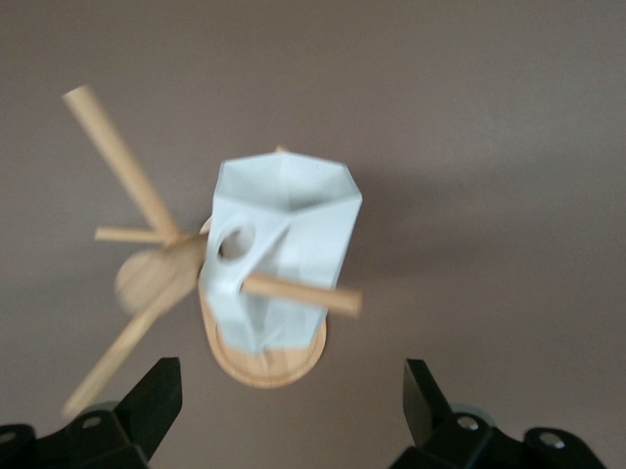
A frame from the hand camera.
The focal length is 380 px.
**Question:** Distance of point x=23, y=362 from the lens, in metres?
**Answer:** Estimated at 0.438 metres.

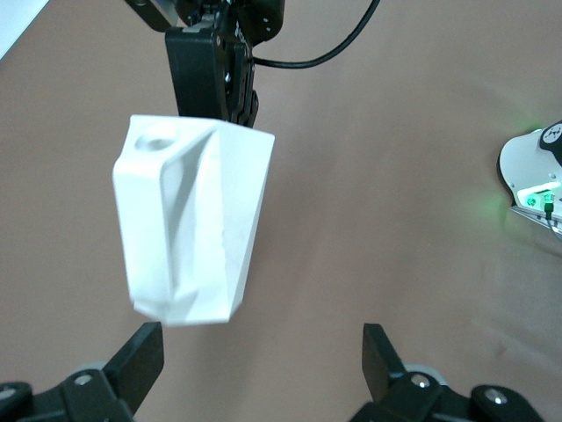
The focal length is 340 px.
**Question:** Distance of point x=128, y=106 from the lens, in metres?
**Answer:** Estimated at 0.613 metres.

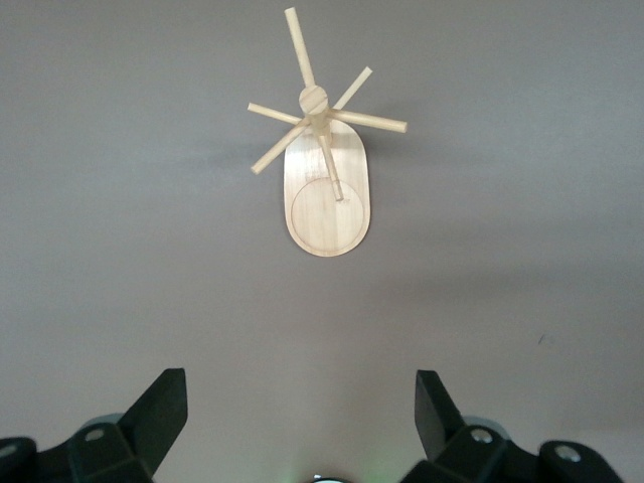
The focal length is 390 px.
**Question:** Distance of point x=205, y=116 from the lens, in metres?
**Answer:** Estimated at 0.624 metres.

